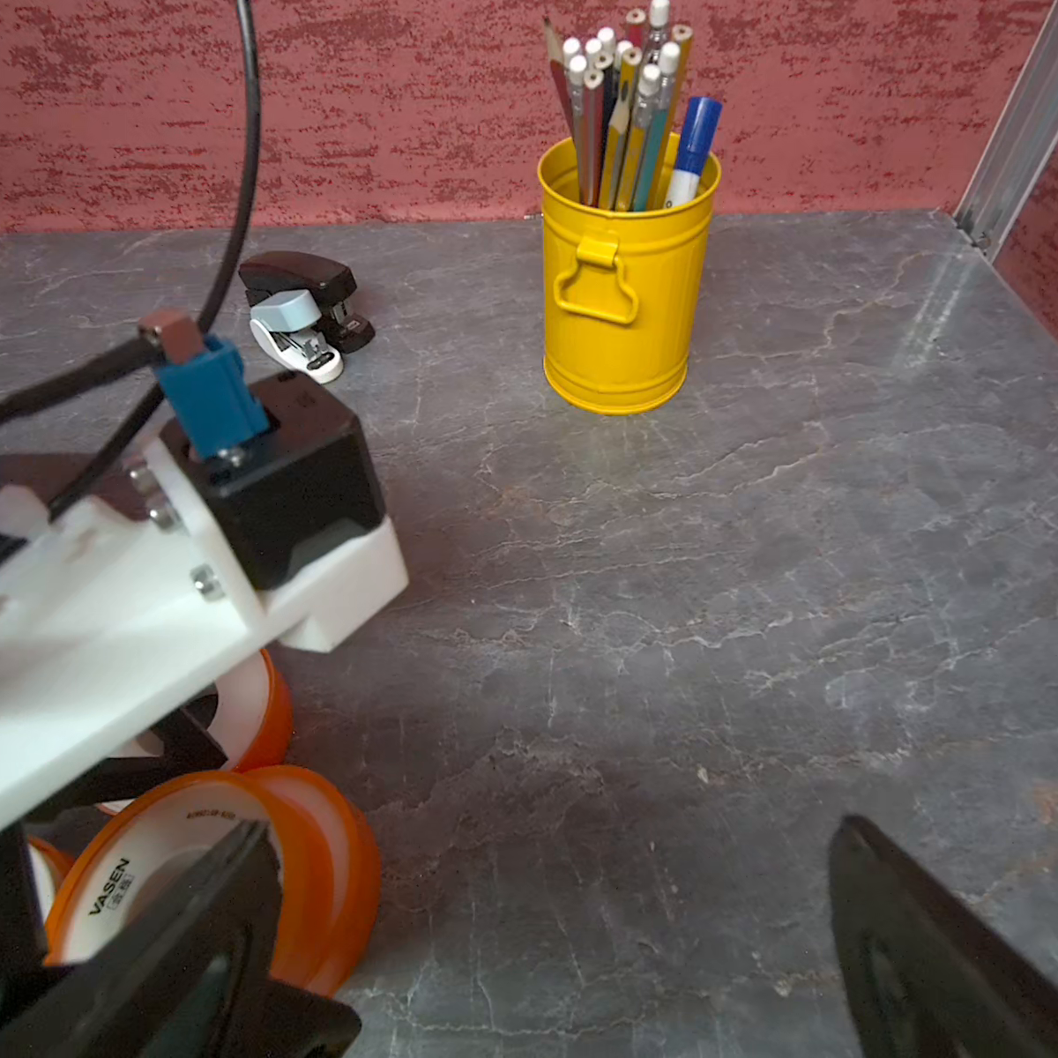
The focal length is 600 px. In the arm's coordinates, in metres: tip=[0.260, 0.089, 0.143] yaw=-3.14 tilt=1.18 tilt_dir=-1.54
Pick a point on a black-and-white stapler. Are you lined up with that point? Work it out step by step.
Black-and-white stapler: pixel (305, 311)
Where the gripper would land if lowered vertically: (571, 971)
Error right in the image ≈ -0.152 m
Error up in the image ≈ 0.294 m
Image right, in the arm's axes = (cos(yaw), sin(yaw)) = (cos(-3.14), sin(-3.14)) = (-1.000, -0.002)
Image up, in the arm's axes = (-sin(yaw), cos(yaw)) = (0.002, -1.000)
Move = error right × image right + error up × image up = -0.152 × (-1.000, -0.002) + 0.294 × (0.002, -1.000) = (0.153, -0.294) m
Goal = tip + move = (0.260, 0.089) + (0.153, -0.294) = (0.413, -0.205) m
Distance to move = √(0.153² + (-0.294)²) = 0.331 m
Lined up (within 0.02 m)? 0.331 ≥ 0.02, so no
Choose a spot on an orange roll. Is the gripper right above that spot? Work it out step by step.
Orange roll: pixel (314, 870)
Where the gripper would land if lowered vertically: (571, 971)
Error right in the image ≈ -0.077 m
Error up in the image ≈ 0.018 m
Image right, in the arm's axes = (cos(yaw), sin(yaw)) = (cos(-3.14), sin(-3.14)) = (-1.000, -0.002)
Image up, in the arm's axes = (-sin(yaw), cos(yaw)) = (0.002, -1.000)
Move = error right × image right + error up × image up = -0.077 × (-1.000, -0.002) + 0.018 × (0.002, -1.000) = (0.077, -0.018) m
Goal = tip + move = (0.260, 0.089) + (0.077, -0.018) = (0.337, 0.071) m
Distance to move = √(0.077² + (-0.018)²) = 0.079 m
Lined up (within 0.02 m)? 0.079 ≥ 0.02, so no
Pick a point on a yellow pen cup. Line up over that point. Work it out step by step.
Yellow pen cup: pixel (624, 275)
Where the gripper would land if lowered vertically: (571, 971)
Error right in the image ≈ 0.033 m
Error up in the image ≈ 0.250 m
Image right, in the arm's axes = (cos(yaw), sin(yaw)) = (cos(-3.14), sin(-3.14)) = (-1.000, -0.002)
Image up, in the arm's axes = (-sin(yaw), cos(yaw)) = (0.002, -1.000)
Move = error right × image right + error up × image up = 0.033 × (-1.000, -0.002) + 0.250 × (0.002, -1.000) = (-0.033, -0.250) m
Goal = tip + move = (0.260, 0.089) + (-0.033, -0.250) = (0.227, -0.161) m
Distance to move = √((-0.033)² + (-0.250)²) = 0.252 m
Lined up to begin with (within 0.02 m)? 0.252 ≥ 0.02, so no
